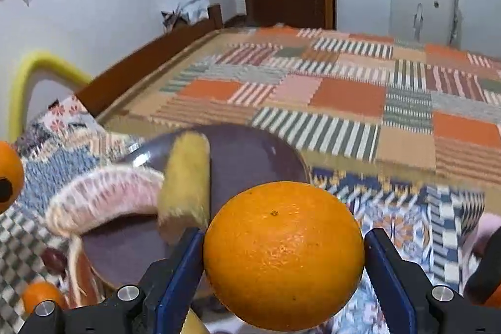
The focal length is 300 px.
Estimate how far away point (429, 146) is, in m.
0.579
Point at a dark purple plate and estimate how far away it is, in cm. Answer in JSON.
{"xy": [249, 156], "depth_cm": 27.3}
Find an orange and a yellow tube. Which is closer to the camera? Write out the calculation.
Orange: pixel (284, 253), depth: about 9.5 cm
Yellow tube: pixel (39, 59), depth: about 95.2 cm
Compare the depths: 9.5 < 95.2
Answer: orange
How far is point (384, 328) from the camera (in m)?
0.159
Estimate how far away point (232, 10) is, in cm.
259.7
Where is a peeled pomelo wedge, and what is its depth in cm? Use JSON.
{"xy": [107, 194], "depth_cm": 21.6}
